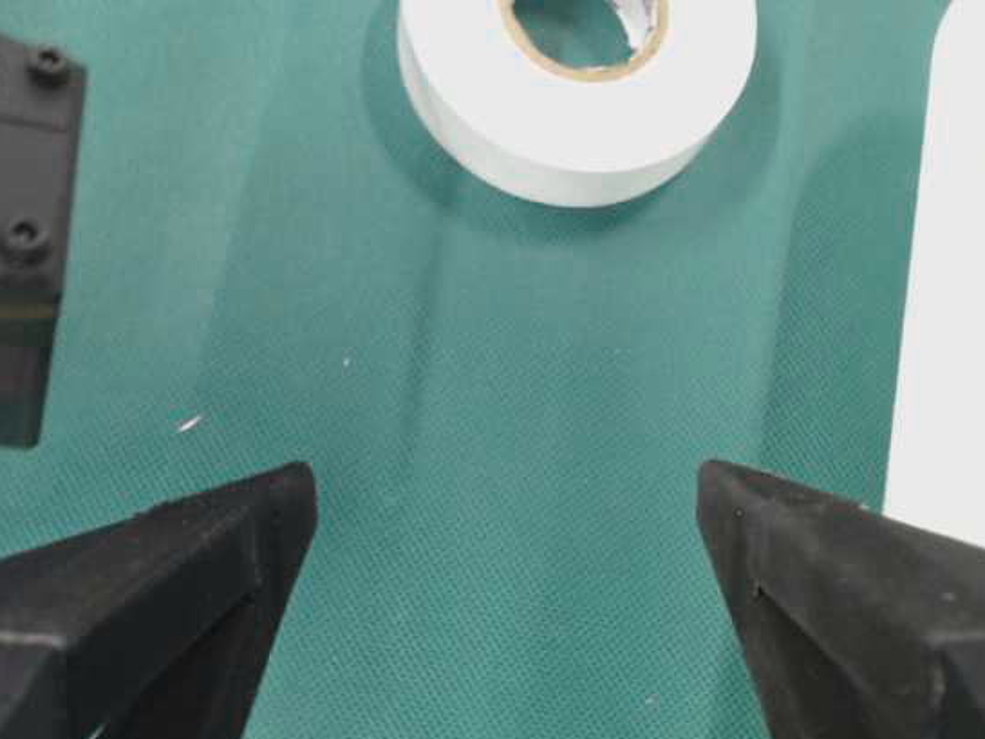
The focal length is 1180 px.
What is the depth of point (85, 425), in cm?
23.1
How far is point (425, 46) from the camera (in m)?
0.240
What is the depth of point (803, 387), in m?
0.256
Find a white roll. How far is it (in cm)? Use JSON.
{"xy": [573, 82], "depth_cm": 24.1}
